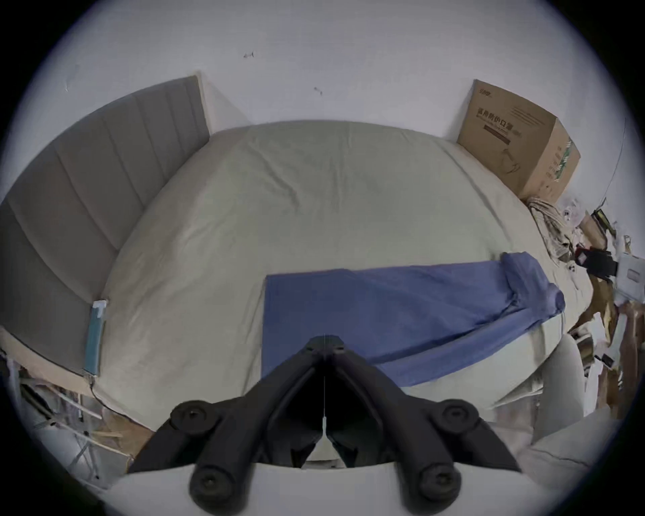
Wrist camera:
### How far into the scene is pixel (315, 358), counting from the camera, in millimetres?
Its depth is about 84 millimetres.

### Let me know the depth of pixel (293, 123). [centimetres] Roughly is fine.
Approximately 77 centimetres.

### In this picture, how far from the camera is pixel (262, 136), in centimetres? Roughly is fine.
Looks like 65 centimetres.

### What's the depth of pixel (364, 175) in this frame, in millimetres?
462 millimetres, roughly.

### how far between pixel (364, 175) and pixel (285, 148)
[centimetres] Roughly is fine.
They're about 29 centimetres apart.

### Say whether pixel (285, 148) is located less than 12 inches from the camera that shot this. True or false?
false

